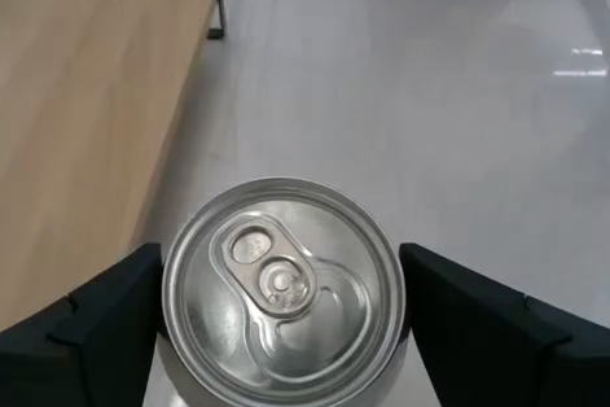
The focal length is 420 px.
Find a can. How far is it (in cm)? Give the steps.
Location: (284, 341)
Endpoints: (162, 299), (404, 297)
Span in pixels = √((404 − 162)² + (299 − 297)²) = 242 px
Real span ≈ 5.3 cm
Depth = focal length × real span / span in pixels = 420 × 5.3 / 242 = 9.2 cm
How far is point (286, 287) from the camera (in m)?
0.095
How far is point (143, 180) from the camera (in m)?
0.217
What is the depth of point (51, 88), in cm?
25.4
